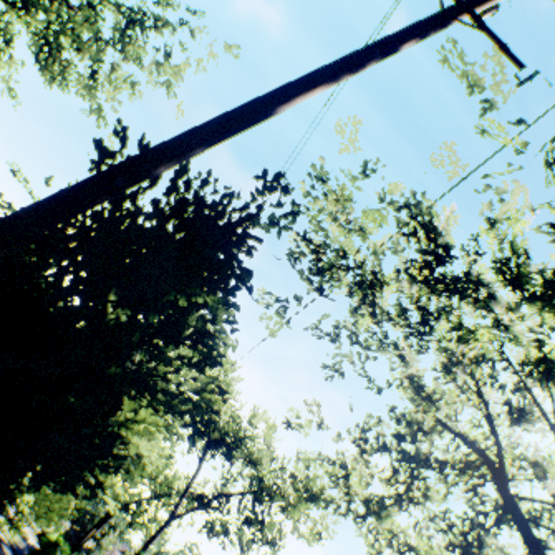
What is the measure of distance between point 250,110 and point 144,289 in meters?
2.37

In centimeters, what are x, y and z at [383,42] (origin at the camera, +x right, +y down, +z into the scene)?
(106, -241, 561)

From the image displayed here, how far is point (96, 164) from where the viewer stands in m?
5.78

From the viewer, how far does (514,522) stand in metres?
9.97

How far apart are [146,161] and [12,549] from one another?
31.5 meters

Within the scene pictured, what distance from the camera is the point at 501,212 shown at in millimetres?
8510

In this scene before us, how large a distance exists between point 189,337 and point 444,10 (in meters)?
4.85

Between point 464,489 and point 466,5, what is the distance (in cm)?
949

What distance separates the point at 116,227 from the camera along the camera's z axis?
5.81 metres

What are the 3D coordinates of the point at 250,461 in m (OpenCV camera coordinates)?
(-2.11, 13.59, 38.53)

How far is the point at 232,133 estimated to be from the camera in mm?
4486

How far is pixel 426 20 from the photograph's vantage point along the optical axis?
19.8 feet

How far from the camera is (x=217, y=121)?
4392mm

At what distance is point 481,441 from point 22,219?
12.4 meters

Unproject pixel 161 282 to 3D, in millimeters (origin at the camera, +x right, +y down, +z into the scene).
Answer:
(-1335, 63, 5924)

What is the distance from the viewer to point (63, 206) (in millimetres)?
3605

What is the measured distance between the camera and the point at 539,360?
899 cm
